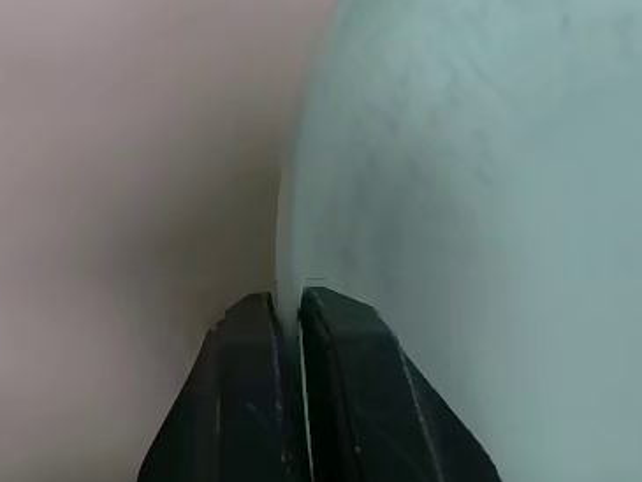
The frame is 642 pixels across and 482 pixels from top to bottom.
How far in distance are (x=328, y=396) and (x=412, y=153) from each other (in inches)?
2.42

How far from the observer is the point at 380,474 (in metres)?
0.066

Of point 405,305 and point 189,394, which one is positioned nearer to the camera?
point 189,394

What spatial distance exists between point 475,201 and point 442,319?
0.022 meters

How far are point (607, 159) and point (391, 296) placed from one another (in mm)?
53

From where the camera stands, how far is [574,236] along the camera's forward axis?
5.20 inches

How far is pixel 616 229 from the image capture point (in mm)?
135

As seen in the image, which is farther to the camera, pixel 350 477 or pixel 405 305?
pixel 405 305

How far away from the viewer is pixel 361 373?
75 mm

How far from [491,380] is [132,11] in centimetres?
9.1

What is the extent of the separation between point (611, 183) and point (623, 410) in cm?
4.2

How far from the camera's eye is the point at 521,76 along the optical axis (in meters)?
0.136

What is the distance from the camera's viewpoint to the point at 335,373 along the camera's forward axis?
0.075 meters

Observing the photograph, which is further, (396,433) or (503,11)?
(503,11)

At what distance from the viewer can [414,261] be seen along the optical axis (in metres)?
0.121

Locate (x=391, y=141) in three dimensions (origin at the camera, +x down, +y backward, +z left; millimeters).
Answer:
(-17, -125, -12)

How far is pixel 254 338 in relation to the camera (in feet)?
0.246

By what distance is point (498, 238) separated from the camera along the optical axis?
0.418 ft

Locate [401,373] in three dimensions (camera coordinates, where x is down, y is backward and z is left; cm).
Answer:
(1.4, -7.6, -0.8)

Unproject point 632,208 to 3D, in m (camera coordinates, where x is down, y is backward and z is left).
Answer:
(-0.006, -0.138, -0.058)
